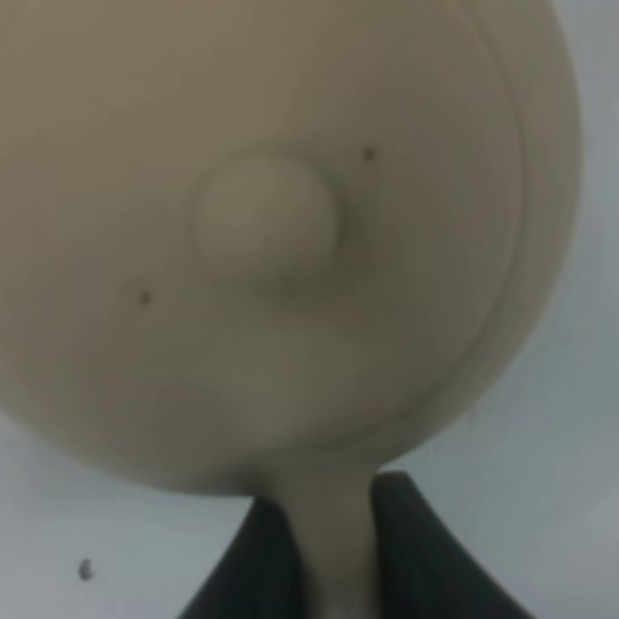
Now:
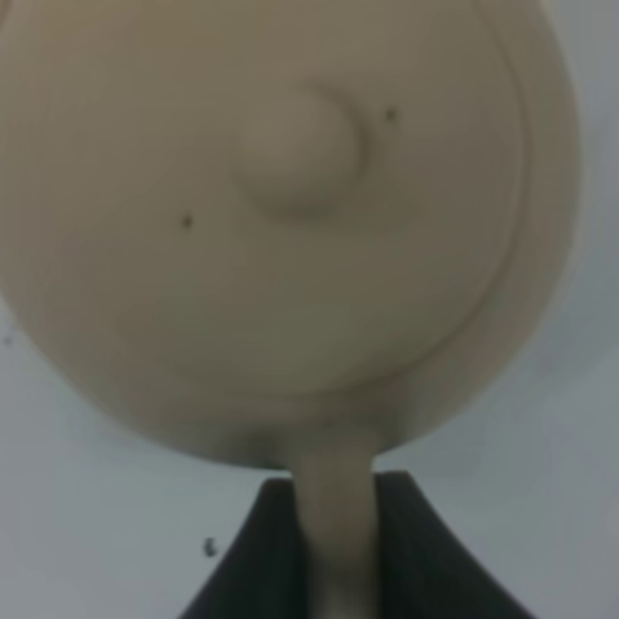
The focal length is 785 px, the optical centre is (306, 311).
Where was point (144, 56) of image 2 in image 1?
[84, 0]
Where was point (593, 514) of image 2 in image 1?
[509, 561]
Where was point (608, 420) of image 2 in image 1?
[536, 465]
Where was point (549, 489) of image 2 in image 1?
[468, 531]
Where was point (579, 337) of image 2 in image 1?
[519, 376]
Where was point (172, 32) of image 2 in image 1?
out of view
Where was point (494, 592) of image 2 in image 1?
on the gripper
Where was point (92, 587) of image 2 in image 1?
out of view
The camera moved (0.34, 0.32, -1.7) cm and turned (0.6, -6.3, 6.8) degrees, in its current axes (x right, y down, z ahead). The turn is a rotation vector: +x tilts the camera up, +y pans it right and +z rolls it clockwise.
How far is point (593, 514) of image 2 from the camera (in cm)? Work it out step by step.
Same point in image 1: (509, 561)
Lens distortion: small
Without the rotation = (509, 561) rotated by (-0.6, 6.3, -6.8) degrees = (635, 548)
Disparity in x = 635 - 593 = 42 px
Pixels from centre = 635 - 306 = 329 px
Depth = (focal length * move right - pixels from centre * move ahead) / disparity = (785 * 0.34 - 329 * (-1.7)) / 42 = (266.9 - (-559.3)) / 42 = 826.2 / 42 = 19.7 cm
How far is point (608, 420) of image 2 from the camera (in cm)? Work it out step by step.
Same point in image 1: (536, 465)
Lens distortion: small
Without the rotation = (536, 465) rotated by (-0.6, 6.3, -6.8) degrees = (652, 445)
Disparity in x = 652 - 608 = 44 px
Pixels from centre = 652 - 306 = 346 px
Depth = (focal length * move right - pixels from centre * move ahead) / disparity = (785 * 0.34 - 346 * (-1.7)) / 44 = (266.9 - (-588.2)) / 44 = 855.1 / 44 = 19.4 cm
